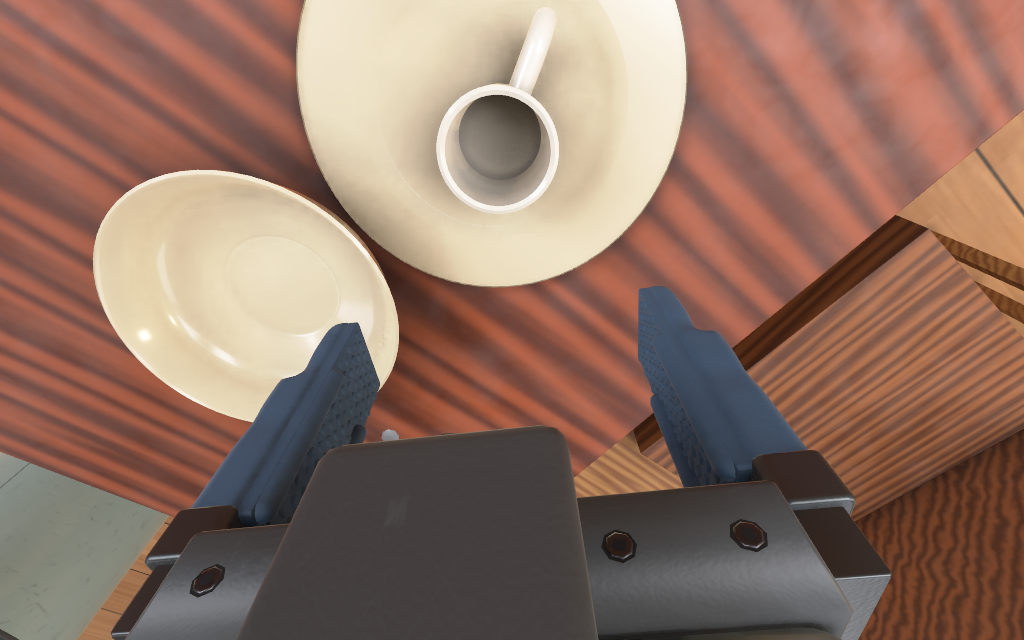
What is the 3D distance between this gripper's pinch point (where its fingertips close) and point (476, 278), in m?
0.16

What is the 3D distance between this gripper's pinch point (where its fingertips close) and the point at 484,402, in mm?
231

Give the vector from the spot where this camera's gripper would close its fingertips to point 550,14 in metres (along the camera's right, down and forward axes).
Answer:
(0.021, -0.145, 0.045)

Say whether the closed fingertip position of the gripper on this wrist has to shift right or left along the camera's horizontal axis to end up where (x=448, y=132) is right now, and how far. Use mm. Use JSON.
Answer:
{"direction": "left", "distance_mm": 27}

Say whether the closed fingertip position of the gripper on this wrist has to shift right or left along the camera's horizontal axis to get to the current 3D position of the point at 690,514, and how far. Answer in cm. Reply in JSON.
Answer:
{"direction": "right", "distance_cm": 3.0}

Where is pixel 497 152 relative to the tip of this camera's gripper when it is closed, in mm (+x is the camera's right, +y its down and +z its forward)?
(-5, -106, 109)

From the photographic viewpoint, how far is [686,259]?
1.028 ft

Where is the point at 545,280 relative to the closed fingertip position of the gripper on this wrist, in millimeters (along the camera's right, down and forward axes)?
(28, -35, 163)

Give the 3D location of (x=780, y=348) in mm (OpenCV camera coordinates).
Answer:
(391, 41, 653)

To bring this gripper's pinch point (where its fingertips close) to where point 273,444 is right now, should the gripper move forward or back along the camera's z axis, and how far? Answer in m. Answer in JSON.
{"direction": "back", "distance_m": 0.053}

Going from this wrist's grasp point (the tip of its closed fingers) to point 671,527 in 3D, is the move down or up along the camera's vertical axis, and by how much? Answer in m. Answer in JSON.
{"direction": "down", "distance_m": 0.023}

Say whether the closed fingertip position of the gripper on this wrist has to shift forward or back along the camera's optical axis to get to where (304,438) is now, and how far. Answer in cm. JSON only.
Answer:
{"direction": "back", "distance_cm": 5.0}

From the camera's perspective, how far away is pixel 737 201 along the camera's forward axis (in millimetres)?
293

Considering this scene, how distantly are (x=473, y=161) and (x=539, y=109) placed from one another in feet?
0.23

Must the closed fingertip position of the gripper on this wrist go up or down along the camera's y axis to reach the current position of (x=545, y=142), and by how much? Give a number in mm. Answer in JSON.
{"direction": "up", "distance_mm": 102}

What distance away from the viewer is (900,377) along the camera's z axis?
0.68m

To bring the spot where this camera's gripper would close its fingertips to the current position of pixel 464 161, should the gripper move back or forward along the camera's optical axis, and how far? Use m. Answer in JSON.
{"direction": "forward", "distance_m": 0.107}

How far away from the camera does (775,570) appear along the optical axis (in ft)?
0.19

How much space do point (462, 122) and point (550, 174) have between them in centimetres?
7.2

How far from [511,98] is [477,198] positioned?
65mm
